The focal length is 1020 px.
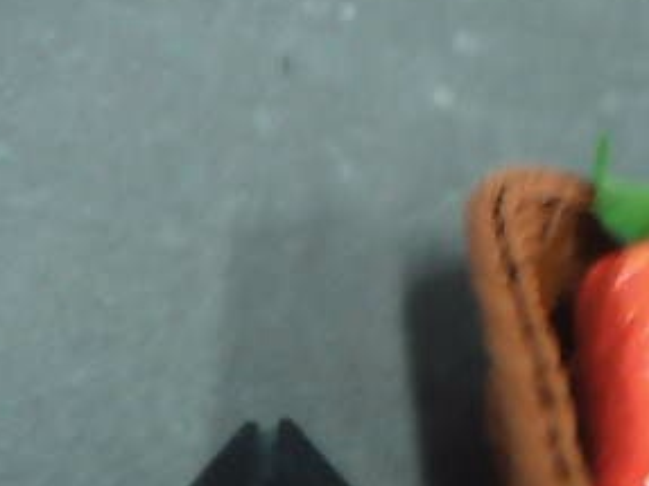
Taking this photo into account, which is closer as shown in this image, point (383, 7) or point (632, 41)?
point (383, 7)

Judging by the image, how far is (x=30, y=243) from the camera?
0.329m

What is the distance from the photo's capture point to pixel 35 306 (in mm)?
308

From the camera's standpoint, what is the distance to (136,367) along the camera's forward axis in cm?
30.1

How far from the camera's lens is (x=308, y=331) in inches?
13.21

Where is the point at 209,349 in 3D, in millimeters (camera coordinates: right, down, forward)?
(-35, 33, 315)

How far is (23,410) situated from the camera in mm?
276

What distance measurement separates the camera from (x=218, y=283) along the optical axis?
0.341 meters

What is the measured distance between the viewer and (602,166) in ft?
1.068

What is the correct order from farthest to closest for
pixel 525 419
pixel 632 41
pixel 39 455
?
pixel 632 41, pixel 39 455, pixel 525 419

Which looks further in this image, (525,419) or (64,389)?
(64,389)

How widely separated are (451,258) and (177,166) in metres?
0.110

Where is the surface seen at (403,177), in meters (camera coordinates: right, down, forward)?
(0.033, -0.028, 0.432)

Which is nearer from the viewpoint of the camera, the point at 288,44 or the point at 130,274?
the point at 130,274

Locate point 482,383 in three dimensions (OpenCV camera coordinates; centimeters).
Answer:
(5.2, 4.6, 34.0)

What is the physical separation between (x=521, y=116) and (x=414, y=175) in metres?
0.102

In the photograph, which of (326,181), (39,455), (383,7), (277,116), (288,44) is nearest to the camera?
(39,455)

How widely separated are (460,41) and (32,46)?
0.801ft

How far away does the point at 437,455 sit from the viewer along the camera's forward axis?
30.8 centimetres

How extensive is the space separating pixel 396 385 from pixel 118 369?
88mm

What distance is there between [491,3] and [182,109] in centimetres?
28.0

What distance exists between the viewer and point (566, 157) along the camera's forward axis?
0.488 metres
